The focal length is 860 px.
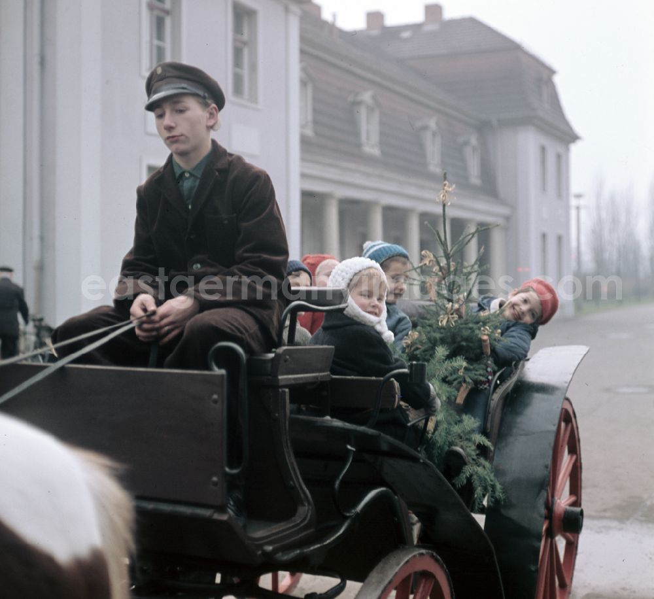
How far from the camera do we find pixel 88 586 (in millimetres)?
1418

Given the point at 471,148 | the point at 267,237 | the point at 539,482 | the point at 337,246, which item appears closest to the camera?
the point at 267,237

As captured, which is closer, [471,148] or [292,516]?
[292,516]

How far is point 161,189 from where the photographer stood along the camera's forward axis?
2.46m

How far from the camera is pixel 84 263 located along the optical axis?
893cm

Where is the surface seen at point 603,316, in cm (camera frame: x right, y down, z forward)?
(881, 53, 2748)

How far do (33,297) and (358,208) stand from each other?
456 inches

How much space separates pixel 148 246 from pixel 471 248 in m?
20.0

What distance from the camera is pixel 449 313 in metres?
3.27

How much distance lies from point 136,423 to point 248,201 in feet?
2.45

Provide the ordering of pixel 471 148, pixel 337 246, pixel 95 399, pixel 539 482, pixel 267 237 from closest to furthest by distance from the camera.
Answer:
pixel 95 399
pixel 267 237
pixel 539 482
pixel 337 246
pixel 471 148

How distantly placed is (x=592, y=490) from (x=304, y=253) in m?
11.8

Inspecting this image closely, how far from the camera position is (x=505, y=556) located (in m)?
2.84

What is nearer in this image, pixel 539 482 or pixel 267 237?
pixel 267 237

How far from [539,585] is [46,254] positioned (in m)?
7.47

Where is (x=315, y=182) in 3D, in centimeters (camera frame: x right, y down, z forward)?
(-22, -226, 1661)

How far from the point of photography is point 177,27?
10.0m

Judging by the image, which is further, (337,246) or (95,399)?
(337,246)

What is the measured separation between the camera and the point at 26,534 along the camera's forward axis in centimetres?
138

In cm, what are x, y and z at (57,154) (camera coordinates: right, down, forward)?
(-290, -157, 930)

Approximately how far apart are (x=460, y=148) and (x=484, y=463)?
22231mm

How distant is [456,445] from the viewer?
116 inches

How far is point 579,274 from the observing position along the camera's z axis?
102ft
